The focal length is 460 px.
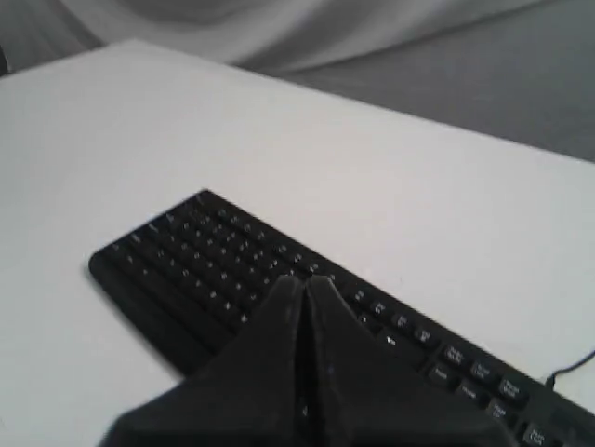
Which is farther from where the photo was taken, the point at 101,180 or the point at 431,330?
the point at 101,180

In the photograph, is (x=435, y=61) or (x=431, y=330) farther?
(x=435, y=61)

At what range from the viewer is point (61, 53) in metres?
1.556

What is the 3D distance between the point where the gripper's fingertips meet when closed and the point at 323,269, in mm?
266

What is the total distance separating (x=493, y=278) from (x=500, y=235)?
6.3 centimetres

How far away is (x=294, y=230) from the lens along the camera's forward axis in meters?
0.460

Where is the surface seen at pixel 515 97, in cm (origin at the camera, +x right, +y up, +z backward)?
(45.7, 22.5, -96.6)

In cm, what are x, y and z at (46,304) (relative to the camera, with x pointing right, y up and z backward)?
(-21.2, -8.3, -39.0)

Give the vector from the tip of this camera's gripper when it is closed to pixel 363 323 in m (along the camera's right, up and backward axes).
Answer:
(0.048, -0.054, -0.219)

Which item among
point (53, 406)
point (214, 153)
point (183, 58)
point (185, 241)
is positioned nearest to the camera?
point (53, 406)

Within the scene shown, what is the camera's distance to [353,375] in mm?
69

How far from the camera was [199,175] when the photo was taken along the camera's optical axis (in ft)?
1.788

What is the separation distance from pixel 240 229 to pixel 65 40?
4.625 feet

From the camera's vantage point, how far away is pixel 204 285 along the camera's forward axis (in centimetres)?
37.5

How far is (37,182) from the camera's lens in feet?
1.772

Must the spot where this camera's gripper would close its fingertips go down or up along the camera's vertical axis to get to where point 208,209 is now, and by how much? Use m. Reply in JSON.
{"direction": "up", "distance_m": 0.030}

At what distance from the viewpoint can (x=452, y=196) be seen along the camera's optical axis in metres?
0.503

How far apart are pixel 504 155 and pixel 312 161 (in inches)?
9.30

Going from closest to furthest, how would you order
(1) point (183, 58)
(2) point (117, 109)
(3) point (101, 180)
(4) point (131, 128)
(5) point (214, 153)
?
(3) point (101, 180) → (5) point (214, 153) → (4) point (131, 128) → (2) point (117, 109) → (1) point (183, 58)

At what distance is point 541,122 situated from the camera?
3.169 ft

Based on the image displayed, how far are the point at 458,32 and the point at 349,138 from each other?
1.663 ft

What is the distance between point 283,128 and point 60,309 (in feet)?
1.201

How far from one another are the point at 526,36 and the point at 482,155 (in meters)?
0.474

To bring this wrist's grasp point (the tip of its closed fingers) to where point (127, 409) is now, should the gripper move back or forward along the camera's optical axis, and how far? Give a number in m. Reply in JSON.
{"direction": "forward", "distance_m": 0.195}

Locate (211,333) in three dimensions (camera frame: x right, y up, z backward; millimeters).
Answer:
(-63, -94, -338)

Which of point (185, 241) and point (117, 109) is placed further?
point (117, 109)

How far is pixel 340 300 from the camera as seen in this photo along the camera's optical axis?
0.098 m
